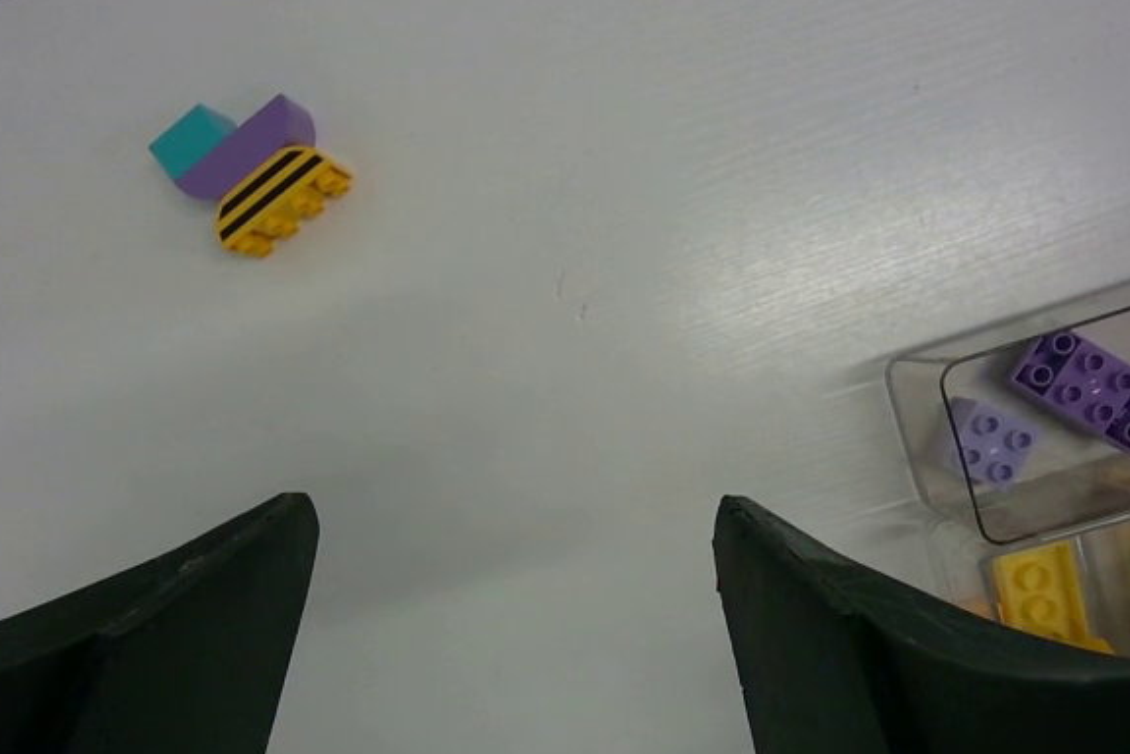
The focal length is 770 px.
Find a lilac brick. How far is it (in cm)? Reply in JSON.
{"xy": [995, 438], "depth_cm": 33.5}
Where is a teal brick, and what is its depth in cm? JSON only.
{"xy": [185, 144], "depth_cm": 33.5}
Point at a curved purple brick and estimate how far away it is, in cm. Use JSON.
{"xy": [281, 124], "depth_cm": 33.1}
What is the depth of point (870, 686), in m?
0.079
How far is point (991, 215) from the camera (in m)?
0.342
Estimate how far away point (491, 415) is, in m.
0.372
